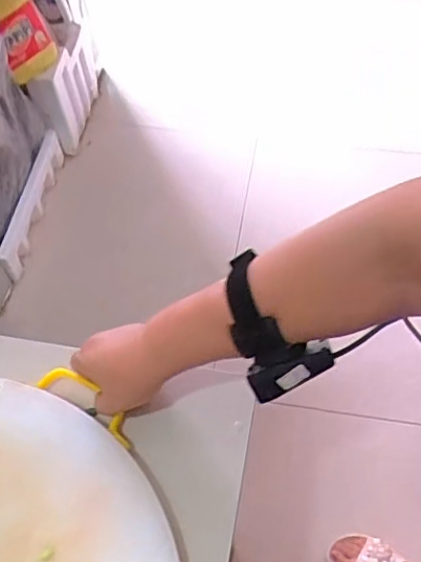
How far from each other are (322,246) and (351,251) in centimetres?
2.0

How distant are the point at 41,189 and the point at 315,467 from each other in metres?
1.04

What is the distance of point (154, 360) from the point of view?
0.46 m

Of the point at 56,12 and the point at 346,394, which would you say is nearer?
the point at 346,394

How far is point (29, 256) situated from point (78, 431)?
124.7cm

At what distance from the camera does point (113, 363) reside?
479 millimetres

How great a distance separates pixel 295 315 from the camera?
413 millimetres

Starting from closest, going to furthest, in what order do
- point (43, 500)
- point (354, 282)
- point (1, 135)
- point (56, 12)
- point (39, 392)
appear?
point (354, 282) → point (43, 500) → point (39, 392) → point (1, 135) → point (56, 12)

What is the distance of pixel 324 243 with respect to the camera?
1.301 feet

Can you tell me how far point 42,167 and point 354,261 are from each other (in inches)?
56.43

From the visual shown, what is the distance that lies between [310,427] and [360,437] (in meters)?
0.12

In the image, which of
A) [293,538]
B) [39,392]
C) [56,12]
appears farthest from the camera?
[56,12]

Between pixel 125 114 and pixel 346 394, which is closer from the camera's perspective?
pixel 346 394

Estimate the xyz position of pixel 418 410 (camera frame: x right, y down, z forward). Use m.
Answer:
(0.468, 0.293, 1.320)

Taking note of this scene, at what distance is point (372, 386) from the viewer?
1.33 meters

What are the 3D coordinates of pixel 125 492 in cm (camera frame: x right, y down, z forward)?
(-7.0, 17.3, 47.3)

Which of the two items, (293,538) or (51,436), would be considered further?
(293,538)

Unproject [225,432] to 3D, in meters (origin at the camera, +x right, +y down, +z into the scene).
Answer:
(0.014, 0.143, 0.547)

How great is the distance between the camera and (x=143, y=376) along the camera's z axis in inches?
18.57

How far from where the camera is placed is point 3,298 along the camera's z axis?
61.21 inches

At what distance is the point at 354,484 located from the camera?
129.2 centimetres

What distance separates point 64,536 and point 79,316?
4.603ft

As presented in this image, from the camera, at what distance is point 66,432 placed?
0.50 m
